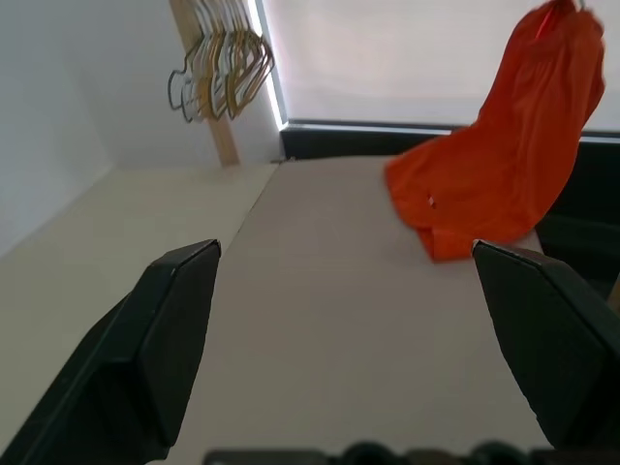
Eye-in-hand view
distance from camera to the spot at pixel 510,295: 87mm
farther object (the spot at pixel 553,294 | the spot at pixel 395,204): The spot at pixel 395,204
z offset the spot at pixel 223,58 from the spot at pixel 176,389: 610mm
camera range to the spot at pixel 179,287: 75mm
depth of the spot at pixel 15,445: 52mm
